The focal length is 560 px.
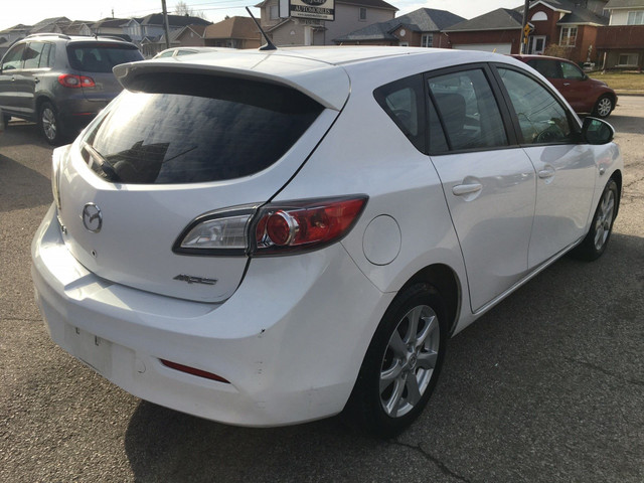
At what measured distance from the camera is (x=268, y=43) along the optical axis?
3113 millimetres

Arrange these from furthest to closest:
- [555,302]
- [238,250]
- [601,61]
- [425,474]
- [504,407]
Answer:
[601,61]
[555,302]
[504,407]
[425,474]
[238,250]

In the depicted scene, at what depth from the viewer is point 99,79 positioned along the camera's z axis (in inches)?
377

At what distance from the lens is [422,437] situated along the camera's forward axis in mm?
2572

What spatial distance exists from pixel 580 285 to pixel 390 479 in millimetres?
2672

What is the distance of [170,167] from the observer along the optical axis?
2.16m

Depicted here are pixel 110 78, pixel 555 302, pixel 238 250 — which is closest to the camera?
pixel 238 250

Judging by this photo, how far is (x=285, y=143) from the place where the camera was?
6.84 feet

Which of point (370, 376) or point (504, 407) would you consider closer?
point (370, 376)

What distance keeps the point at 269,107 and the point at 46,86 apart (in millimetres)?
9202

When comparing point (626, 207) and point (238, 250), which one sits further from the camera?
point (626, 207)

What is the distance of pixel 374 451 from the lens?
2471 millimetres

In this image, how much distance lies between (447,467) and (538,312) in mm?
1811

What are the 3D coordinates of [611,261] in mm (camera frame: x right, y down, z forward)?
(2463, 167, 4777)

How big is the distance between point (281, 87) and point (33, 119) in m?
10.1

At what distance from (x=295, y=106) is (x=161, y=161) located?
57 centimetres

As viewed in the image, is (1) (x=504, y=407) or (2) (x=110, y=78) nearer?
(1) (x=504, y=407)

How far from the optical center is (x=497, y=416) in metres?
2.71

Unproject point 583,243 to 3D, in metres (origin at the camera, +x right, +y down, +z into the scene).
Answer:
(2.10, 0.01, 4.51)

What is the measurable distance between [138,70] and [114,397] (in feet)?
5.28

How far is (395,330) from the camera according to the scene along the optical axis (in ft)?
7.79

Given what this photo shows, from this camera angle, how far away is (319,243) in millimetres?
1980

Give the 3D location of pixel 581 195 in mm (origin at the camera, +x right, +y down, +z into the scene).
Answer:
(1835, -324, 3975)
